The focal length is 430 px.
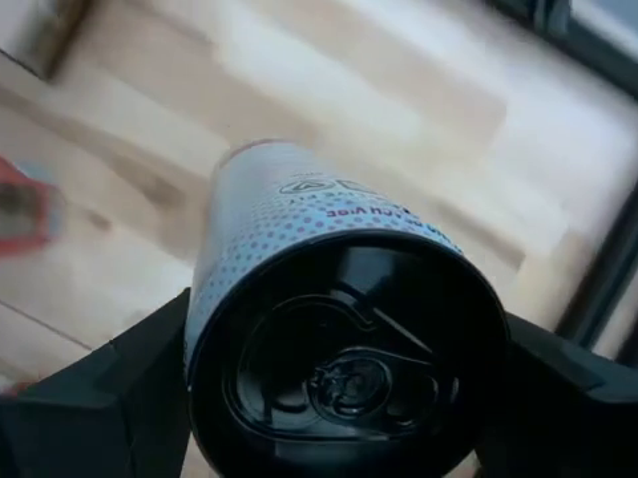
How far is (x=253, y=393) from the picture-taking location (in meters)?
0.075

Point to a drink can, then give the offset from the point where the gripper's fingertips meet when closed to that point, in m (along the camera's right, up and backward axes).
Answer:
(269, 226), offset (-0.012, 0.020, 0.033)

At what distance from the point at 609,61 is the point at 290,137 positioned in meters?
0.242

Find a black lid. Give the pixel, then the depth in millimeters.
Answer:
(354, 359), 76 millimeters

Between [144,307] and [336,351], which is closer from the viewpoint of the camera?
[336,351]

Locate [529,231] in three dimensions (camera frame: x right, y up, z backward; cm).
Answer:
(15.8, 0.6, -33.5)

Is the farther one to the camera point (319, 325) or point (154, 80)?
point (154, 80)

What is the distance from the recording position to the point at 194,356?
69 mm

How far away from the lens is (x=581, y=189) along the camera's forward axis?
33.8cm

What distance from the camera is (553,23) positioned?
30.3 cm

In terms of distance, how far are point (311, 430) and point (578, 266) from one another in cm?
33.0

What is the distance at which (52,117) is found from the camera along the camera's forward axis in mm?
285

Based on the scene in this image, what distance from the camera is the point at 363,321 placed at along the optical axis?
7.5cm

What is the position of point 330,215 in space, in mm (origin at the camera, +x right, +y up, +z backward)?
(2, 4, -74)

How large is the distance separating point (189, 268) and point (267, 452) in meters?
0.241

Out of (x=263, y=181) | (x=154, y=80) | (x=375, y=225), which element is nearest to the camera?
(x=375, y=225)

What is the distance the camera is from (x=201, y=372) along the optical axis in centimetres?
7.0

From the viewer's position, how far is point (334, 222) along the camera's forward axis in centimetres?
7.2

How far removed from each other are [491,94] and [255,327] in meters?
0.315
